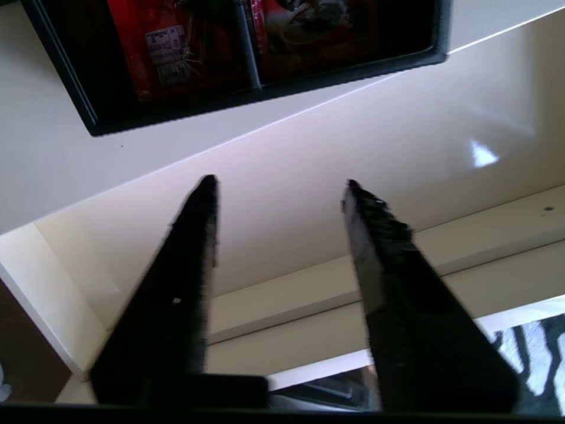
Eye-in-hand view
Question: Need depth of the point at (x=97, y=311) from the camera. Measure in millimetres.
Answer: 430 millimeters

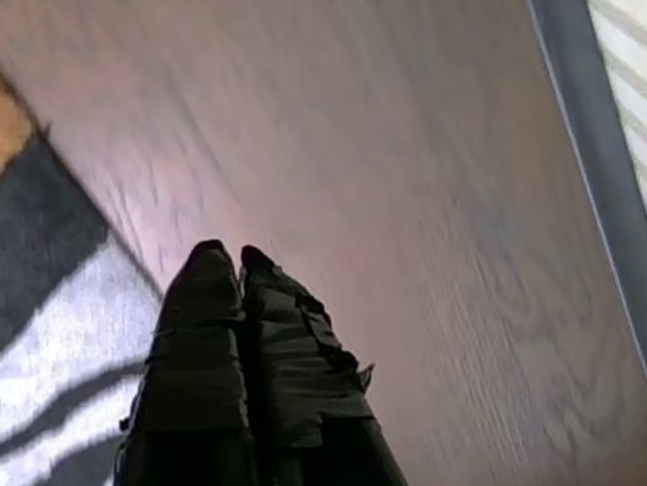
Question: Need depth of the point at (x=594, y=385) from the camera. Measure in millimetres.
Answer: 752 millimeters

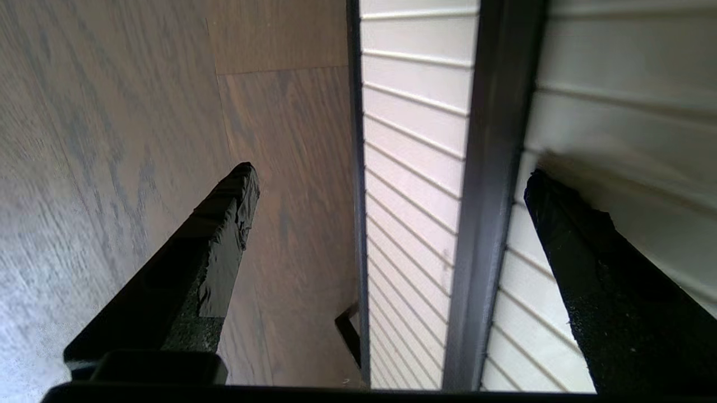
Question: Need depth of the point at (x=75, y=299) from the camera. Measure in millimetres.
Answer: 347 millimeters

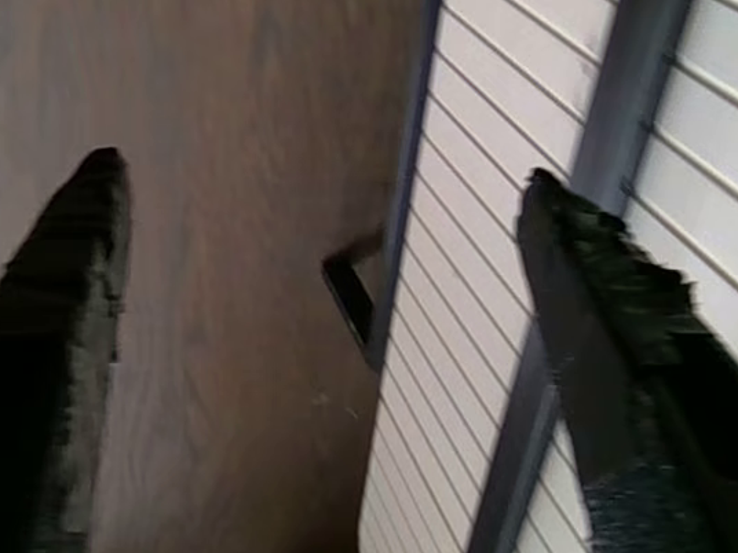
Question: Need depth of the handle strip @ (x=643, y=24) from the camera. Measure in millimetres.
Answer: 244 millimeters

